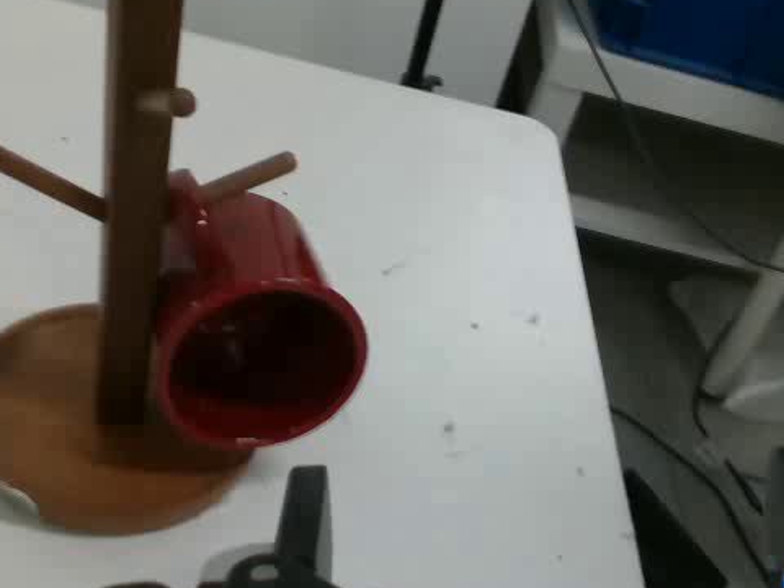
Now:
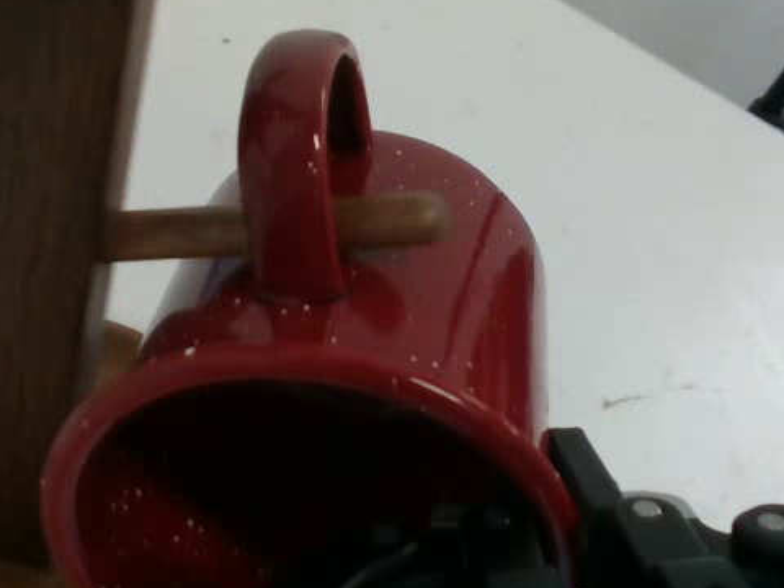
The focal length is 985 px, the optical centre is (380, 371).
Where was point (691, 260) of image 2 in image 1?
[401, 183]
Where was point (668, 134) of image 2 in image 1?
[358, 114]
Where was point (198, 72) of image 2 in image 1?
[60, 160]
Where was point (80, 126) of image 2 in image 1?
[163, 163]
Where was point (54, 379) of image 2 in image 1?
[152, 291]
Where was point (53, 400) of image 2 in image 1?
[151, 303]
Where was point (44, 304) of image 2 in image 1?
[148, 251]
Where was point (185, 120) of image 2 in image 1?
hidden
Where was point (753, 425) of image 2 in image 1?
[468, 261]
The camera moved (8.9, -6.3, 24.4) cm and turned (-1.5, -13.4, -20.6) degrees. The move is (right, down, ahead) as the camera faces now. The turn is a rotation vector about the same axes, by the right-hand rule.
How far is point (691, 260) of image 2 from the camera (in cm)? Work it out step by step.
In image 1: (401, 183)
Lens distortion: small
Corrected for the turn = (401, 183) rotated by (1.5, 13.4, 20.6) degrees = (707, 211)
Parallax in y = 211 - 260 = -49 px
Pixels from centre = 211 - 371 = -160 px
Depth = (focal length * move down - pixels from centre * move ahead) / parallax = (985 * (-6.3) - (-160) * 24.4) / (-49) = (-6205.5 - (-3904)) / (-49) = -2301.5 / (-49) = 47.0 cm
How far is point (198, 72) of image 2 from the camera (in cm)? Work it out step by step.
In image 1: (60, 160)
Lens distortion: small
Corrected for the turn = (60, 160) rotated by (1.5, 13.4, 20.6) degrees = (390, 86)
Parallax in x = 390 - 198 = 192 px
Pixels from centre = 390 - 380 = 10 px
Depth = (focal length * move right - pixels from centre * move ahead) / parallax = (985 * 8.9 - 10 * 24.4) / 192 = (8766.5 - 244) / 192 = 8522.5 / 192 = 44.4 cm
